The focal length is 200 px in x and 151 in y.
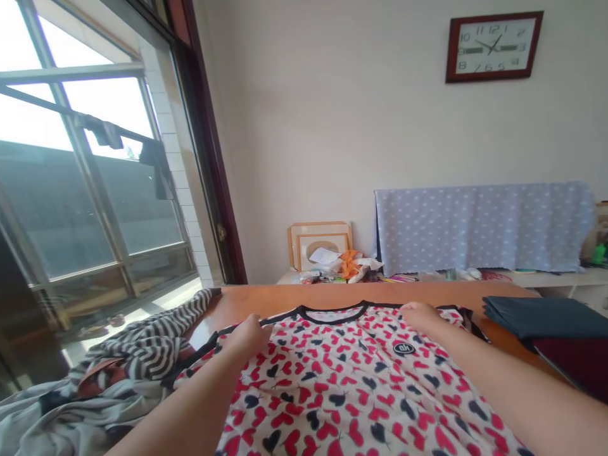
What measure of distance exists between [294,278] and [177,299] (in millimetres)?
1941

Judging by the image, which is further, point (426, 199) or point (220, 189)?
point (220, 189)

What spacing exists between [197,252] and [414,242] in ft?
4.89

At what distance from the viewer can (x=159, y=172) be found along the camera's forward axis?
2.31 metres

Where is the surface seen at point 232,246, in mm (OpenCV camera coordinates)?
(-474, 165, 1444)

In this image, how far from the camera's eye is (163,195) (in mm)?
2334

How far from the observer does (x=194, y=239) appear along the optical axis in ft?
4.96

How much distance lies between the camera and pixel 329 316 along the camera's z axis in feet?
1.85

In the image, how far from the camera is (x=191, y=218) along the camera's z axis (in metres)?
1.45

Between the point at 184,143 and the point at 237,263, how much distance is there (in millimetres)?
986

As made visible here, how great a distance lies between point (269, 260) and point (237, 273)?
48.1 cm

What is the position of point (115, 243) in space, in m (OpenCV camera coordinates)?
(-2.095, 0.247, 2.617)

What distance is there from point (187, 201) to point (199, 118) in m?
0.61

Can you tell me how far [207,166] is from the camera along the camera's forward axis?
1.26m

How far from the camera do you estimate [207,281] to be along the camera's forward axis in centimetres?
160.0

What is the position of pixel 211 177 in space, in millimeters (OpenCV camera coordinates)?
(-524, -390, 1282)

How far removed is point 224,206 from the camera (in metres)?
1.37

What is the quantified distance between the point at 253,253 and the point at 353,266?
95.4 cm

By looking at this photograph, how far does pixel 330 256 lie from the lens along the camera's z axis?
1.43m
